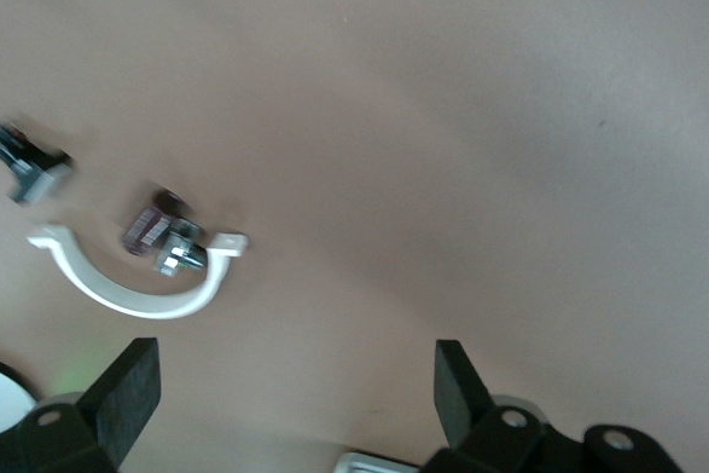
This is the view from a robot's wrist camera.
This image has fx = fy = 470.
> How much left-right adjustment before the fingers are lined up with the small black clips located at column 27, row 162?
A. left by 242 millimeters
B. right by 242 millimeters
A.
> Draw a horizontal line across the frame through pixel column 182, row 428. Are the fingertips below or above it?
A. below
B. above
B.
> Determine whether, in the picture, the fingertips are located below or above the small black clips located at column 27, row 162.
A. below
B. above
A.
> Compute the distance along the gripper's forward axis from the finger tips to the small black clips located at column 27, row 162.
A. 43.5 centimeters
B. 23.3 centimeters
B.
